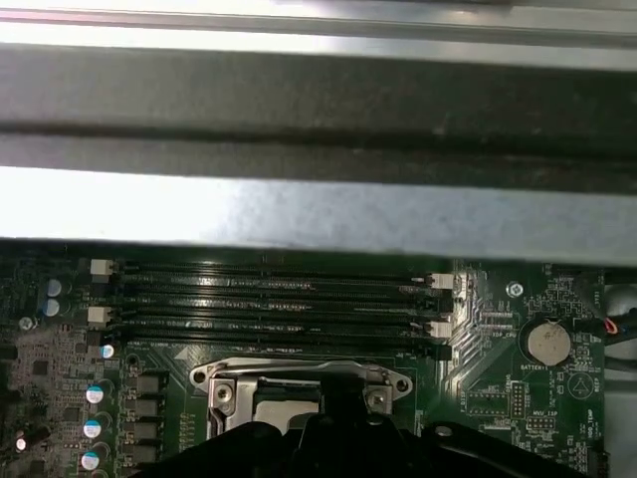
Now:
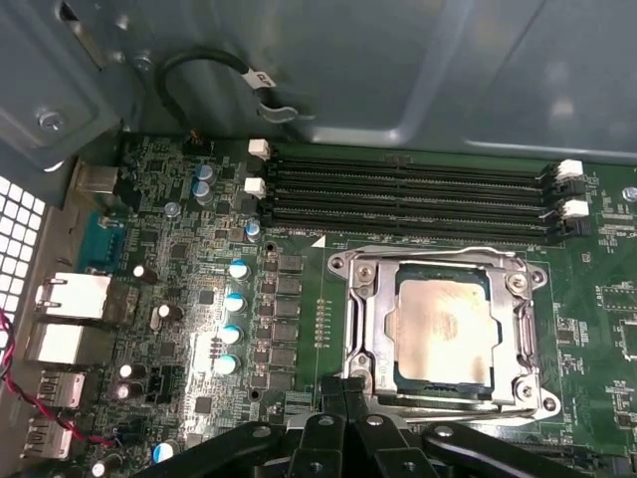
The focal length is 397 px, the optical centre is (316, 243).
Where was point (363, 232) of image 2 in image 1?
[227, 343]
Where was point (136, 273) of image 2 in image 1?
out of view
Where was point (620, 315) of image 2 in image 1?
[481, 420]
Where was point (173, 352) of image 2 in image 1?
[43, 469]
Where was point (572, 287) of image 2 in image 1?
[438, 393]
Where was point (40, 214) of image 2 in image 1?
out of view
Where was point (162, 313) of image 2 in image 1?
[20, 446]
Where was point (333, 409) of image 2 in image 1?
out of view
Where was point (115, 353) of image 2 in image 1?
out of view
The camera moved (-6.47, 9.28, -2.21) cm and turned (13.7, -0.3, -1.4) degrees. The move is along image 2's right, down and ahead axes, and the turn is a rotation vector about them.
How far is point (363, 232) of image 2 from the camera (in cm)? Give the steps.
Match in image 1: (227, 343)
Lens distortion: small
With the camera's turn undone = (227, 343) rotated by (-13.7, 0.3, 1.4) degrees = (217, 450)
Parallax in y = 450 - 232 = 218 px
Pixels from centre = 450 - 243 = 207 px
Depth = (focal length · move down - pixels from centre · move ahead) / parallax = (397 · 9.28 - 207 · (-2.21)) / 218 = (3684.16 - (-457.47)) / 218 = 4141.63 / 218 = 19.0 cm
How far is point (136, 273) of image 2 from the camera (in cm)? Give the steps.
Match in image 1: out of view, so can't triangulate
Depth ≈ 17.2 cm
